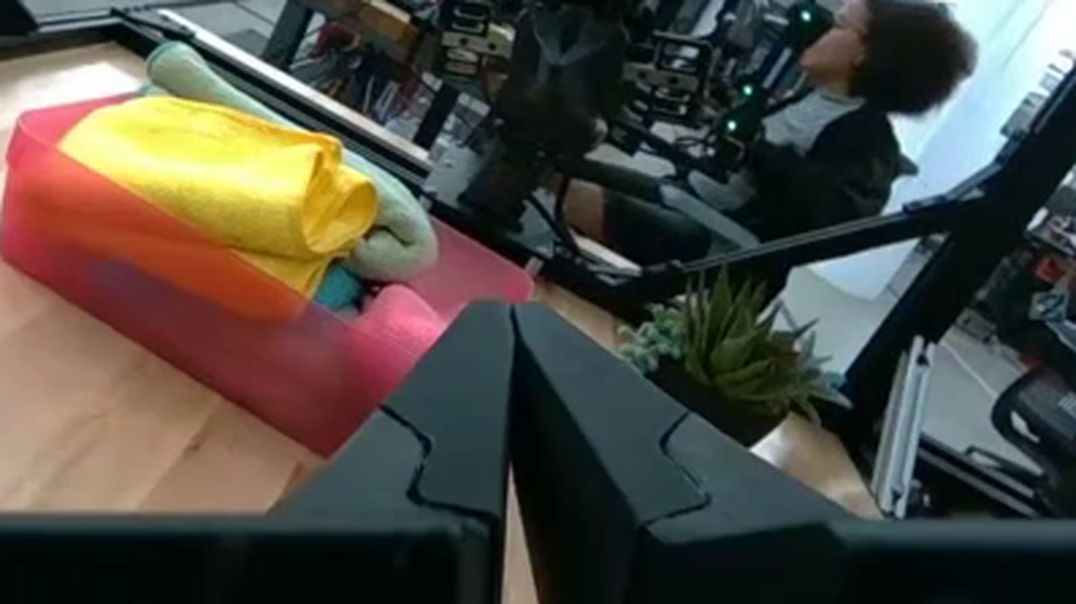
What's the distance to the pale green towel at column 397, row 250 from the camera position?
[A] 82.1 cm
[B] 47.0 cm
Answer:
B
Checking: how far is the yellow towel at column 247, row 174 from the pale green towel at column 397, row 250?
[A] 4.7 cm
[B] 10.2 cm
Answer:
B
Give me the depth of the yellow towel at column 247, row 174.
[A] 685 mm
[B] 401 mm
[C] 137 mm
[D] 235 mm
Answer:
B
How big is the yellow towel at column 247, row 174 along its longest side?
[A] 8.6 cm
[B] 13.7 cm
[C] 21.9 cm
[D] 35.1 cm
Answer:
B
